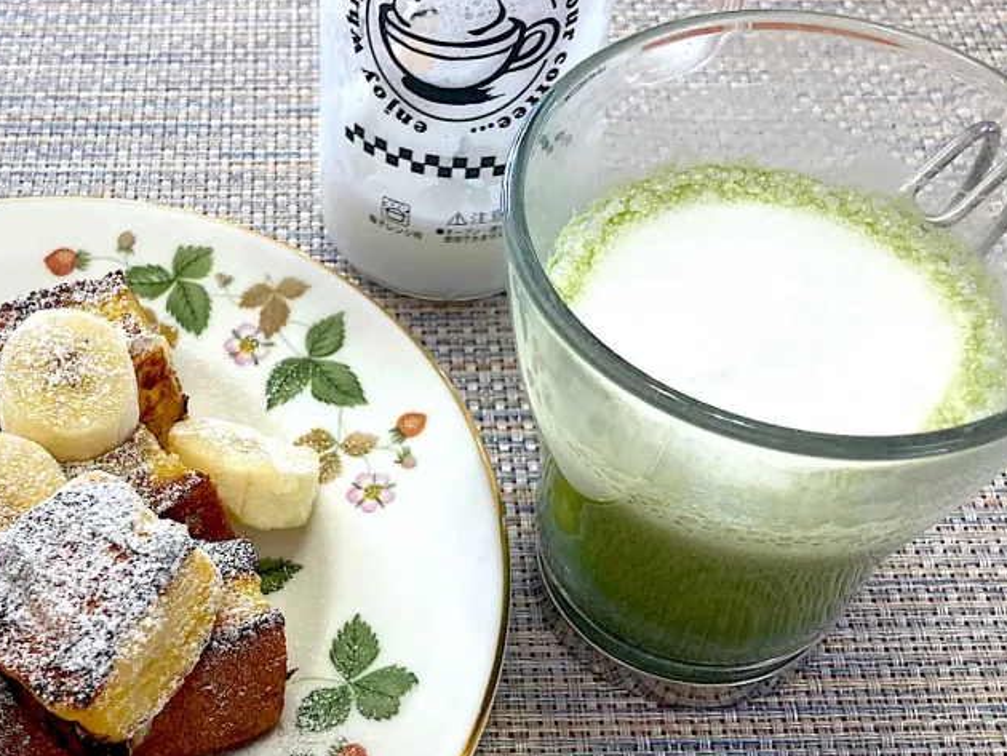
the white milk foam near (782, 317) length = 7 cm
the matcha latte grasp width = 7 cm
